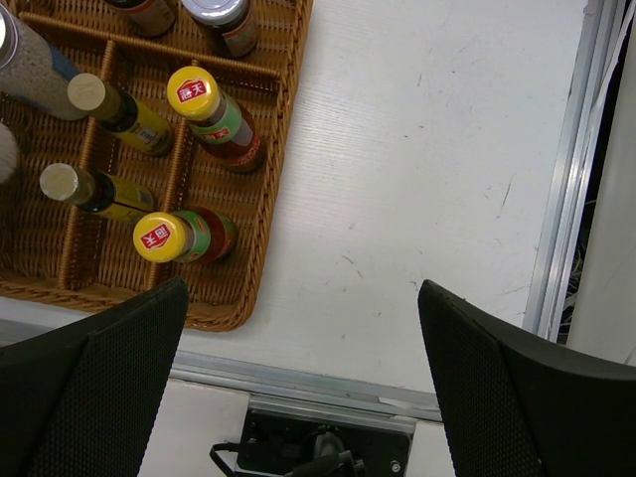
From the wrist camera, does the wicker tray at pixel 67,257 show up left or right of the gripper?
left

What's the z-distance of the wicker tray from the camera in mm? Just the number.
381

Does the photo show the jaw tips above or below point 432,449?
above

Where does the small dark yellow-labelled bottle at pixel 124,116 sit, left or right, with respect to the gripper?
left

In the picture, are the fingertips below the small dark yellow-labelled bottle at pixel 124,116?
yes

